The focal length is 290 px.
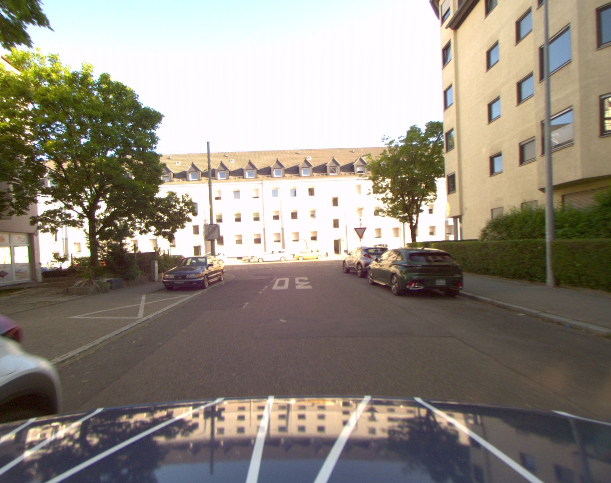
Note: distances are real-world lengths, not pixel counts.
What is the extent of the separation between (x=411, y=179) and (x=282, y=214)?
20601 mm

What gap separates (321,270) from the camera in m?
19.5

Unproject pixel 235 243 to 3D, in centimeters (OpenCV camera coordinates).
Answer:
(-980, 25, 3782)

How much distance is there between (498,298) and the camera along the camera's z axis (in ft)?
28.6

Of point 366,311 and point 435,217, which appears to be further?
point 435,217

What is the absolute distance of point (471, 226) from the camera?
710 inches

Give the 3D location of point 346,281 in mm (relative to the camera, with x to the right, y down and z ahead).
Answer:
(1799, 1905, 13838)

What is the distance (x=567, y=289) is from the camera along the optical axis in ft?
28.1

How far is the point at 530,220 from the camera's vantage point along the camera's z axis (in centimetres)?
1137

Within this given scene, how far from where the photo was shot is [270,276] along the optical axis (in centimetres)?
1647

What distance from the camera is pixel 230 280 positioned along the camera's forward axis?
608 inches

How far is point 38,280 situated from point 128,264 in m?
10.2

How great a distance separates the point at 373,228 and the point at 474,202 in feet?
76.5

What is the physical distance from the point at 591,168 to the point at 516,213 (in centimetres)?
267

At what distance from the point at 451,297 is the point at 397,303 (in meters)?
1.74

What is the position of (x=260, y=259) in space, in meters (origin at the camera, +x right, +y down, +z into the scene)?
(-5.86, 2.32, 34.76)

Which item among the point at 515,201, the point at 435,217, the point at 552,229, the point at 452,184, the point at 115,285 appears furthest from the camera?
the point at 435,217

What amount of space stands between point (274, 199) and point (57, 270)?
88.2 ft

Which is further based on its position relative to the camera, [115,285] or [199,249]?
[199,249]

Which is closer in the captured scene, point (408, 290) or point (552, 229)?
point (408, 290)

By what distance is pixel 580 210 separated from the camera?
1176 cm

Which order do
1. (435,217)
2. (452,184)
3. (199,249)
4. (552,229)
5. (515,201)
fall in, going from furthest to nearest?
(435,217)
(199,249)
(452,184)
(515,201)
(552,229)

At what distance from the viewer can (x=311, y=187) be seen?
40.1 metres
